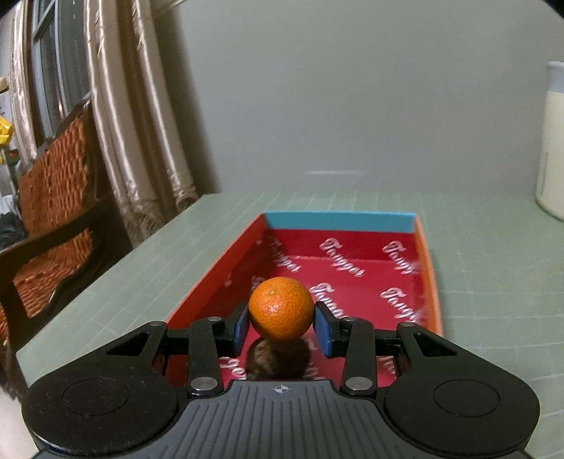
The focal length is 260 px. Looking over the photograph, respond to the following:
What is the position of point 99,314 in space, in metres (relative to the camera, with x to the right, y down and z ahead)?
(-0.235, 0.091, 0.271)

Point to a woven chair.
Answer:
(53,184)

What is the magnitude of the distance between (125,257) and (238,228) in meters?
0.204

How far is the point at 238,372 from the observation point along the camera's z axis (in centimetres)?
18.7

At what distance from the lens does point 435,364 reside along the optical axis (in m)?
0.063

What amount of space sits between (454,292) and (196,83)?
0.663 m

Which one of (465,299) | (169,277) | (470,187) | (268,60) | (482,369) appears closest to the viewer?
(482,369)

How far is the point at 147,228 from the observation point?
1.966ft

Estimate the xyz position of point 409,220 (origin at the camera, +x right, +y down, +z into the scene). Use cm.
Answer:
(12.6, -2.2, 24.0)

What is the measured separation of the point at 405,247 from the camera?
0.257 metres

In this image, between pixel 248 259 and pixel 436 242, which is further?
pixel 436 242

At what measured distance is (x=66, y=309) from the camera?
28.8 cm

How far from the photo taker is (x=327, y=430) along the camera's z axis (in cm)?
4.5

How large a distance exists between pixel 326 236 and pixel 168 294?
0.196m

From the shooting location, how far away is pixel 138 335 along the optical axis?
82mm

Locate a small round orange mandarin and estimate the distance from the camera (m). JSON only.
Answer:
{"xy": [281, 308], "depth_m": 0.132}

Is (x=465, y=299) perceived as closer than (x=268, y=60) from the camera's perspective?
Yes

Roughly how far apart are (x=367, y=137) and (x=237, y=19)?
390 millimetres

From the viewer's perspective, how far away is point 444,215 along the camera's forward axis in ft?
1.119
